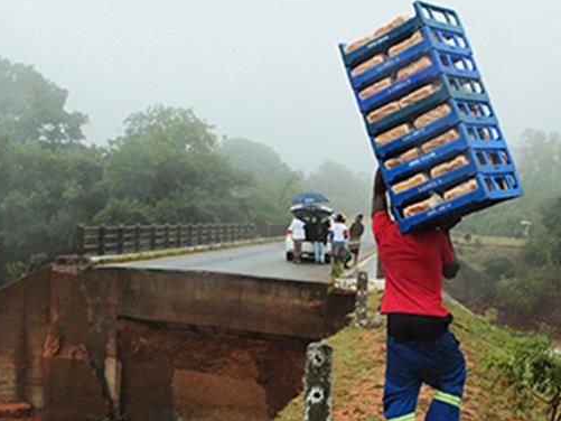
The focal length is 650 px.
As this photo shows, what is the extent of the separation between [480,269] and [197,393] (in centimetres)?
2615

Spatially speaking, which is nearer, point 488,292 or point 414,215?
point 414,215

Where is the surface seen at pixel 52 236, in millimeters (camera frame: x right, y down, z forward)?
(-12113, 1442, 34467)

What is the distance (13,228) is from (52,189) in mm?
2908

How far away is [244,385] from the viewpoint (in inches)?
455

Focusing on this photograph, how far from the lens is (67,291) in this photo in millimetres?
12990

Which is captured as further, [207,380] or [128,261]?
[128,261]

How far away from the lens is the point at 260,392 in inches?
452

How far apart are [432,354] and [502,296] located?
28942 mm

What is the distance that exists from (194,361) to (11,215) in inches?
1045

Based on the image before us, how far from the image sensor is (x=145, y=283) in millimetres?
12331

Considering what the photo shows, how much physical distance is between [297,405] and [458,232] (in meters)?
43.5

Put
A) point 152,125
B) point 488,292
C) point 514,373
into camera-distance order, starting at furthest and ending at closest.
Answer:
1. point 152,125
2. point 488,292
3. point 514,373

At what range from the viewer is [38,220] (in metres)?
34.5

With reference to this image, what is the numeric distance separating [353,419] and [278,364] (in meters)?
5.85

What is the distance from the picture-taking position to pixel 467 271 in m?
33.4

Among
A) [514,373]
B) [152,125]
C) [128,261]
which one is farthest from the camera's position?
[152,125]

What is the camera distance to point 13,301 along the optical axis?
13403mm

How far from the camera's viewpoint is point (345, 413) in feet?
19.1

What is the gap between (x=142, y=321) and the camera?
12.5 metres

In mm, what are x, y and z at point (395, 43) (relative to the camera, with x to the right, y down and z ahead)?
(705, -1014, 4051)

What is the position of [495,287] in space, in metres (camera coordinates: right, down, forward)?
(10.88, 3.92, 32.67)

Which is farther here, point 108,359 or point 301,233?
point 301,233
